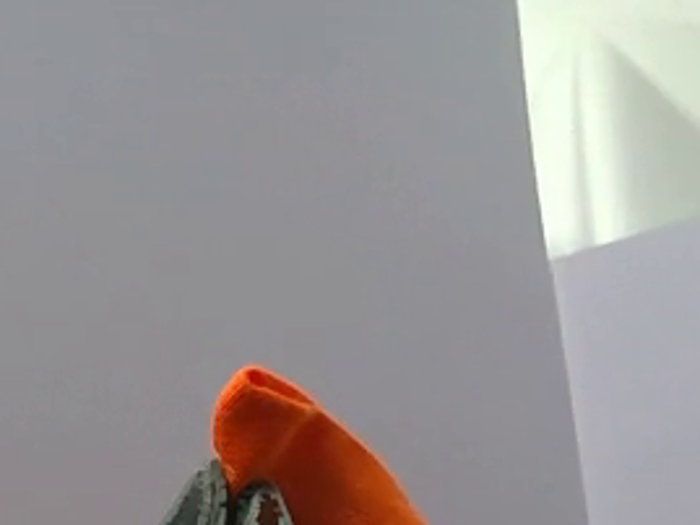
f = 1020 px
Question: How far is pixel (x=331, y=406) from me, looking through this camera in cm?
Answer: It's roughly 100.1 centimeters from the lens.

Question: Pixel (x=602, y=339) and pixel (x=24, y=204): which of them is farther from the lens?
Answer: That's pixel (x=602, y=339).

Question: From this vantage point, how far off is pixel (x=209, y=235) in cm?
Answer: That's 96.7 centimeters.

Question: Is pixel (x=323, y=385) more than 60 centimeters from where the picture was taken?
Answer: yep

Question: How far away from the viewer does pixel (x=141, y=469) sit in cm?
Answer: 87.6 centimeters from the camera.

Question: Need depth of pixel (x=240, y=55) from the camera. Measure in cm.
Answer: About 103.4 centimeters.

